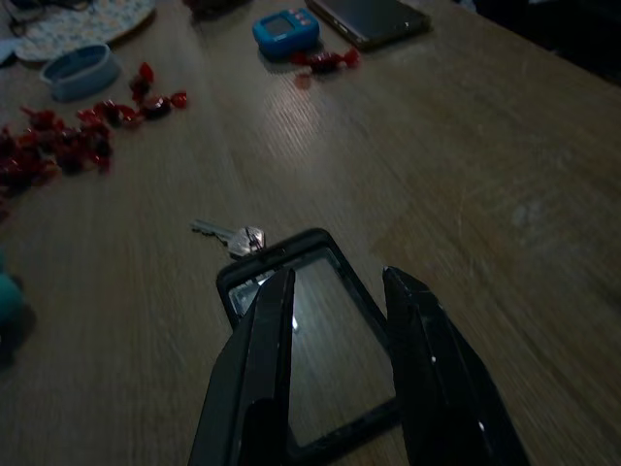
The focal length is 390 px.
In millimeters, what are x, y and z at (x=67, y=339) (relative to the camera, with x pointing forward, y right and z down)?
(214, -134, 58)

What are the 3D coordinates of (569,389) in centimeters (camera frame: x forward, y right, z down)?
(15.1, 10.2, 6.1)

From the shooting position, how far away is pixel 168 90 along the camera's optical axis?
1.259 ft

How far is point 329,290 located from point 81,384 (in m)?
0.13

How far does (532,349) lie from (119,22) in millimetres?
598

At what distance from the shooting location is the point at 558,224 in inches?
7.90

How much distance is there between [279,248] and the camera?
225mm

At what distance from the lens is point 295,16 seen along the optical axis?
15.31 inches

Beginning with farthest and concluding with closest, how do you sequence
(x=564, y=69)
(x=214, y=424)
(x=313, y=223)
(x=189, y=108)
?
(x=189, y=108)
(x=564, y=69)
(x=313, y=223)
(x=214, y=424)

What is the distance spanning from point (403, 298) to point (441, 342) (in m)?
0.02

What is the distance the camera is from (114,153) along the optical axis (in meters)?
0.33

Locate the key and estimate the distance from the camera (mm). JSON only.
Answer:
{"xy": [234, 236], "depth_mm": 239}

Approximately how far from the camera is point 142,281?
0.761ft

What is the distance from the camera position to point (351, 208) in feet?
0.78

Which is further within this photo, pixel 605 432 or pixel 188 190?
pixel 188 190

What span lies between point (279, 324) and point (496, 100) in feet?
0.88

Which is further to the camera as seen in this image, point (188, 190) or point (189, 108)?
point (189, 108)

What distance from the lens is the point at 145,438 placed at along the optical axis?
17.0 centimetres
